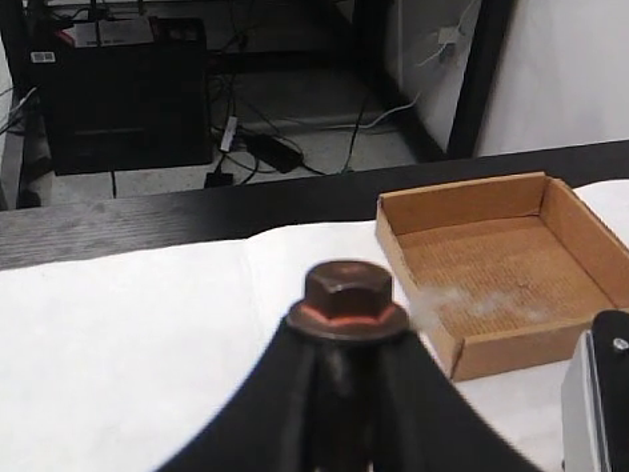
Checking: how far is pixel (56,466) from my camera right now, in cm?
Approximately 38.2 cm.
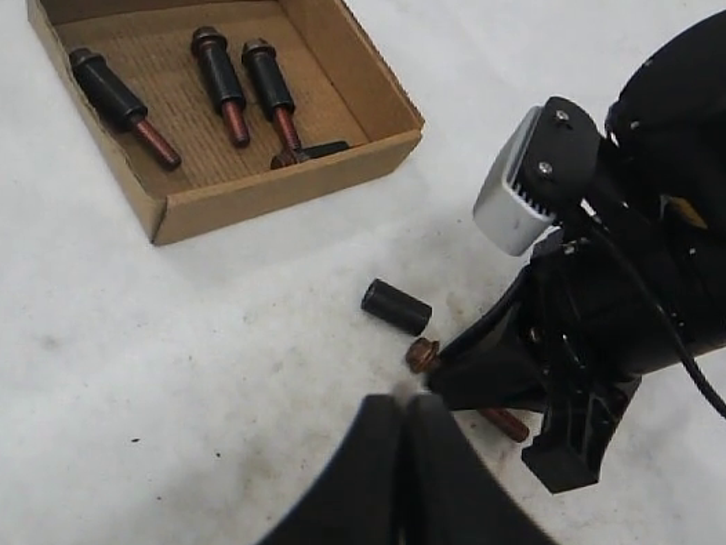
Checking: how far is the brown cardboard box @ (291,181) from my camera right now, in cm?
Approximately 33.5 cm.
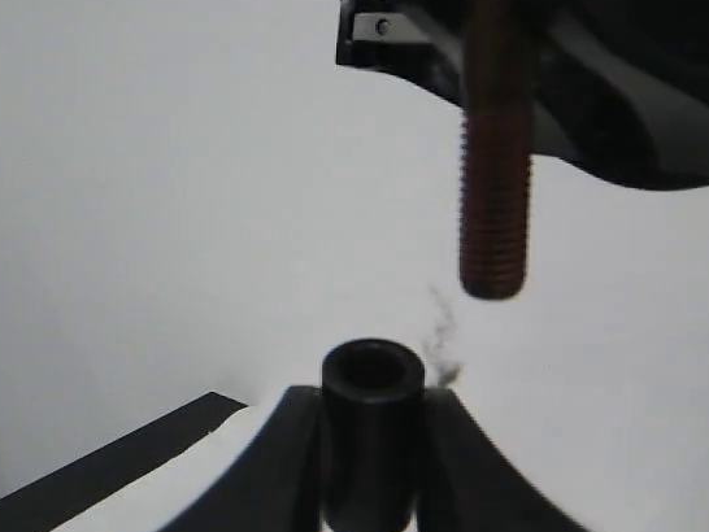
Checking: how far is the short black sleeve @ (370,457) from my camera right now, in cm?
Approximately 10.6 cm.
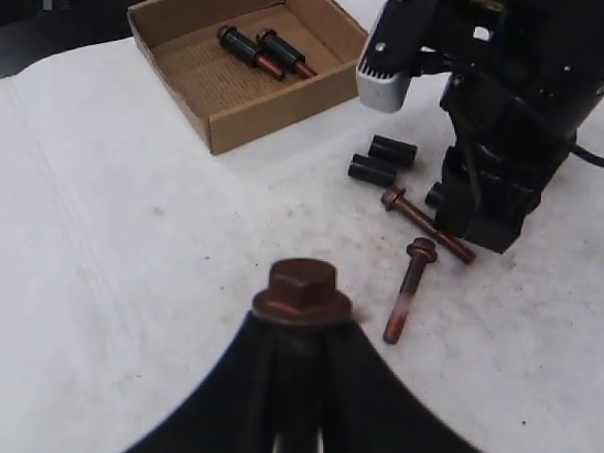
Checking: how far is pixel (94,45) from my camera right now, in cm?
Approximately 47.9 cm.
